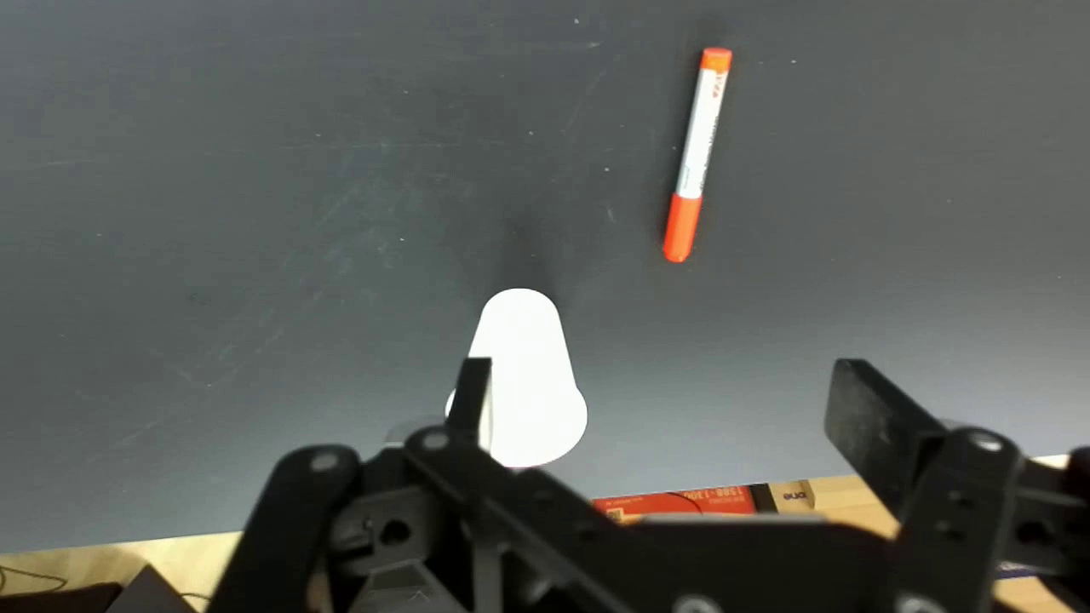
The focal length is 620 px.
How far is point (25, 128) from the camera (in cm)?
40.0
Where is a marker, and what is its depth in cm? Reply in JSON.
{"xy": [686, 198], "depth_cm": 41.4}
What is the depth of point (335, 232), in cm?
44.3
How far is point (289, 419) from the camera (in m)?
0.549
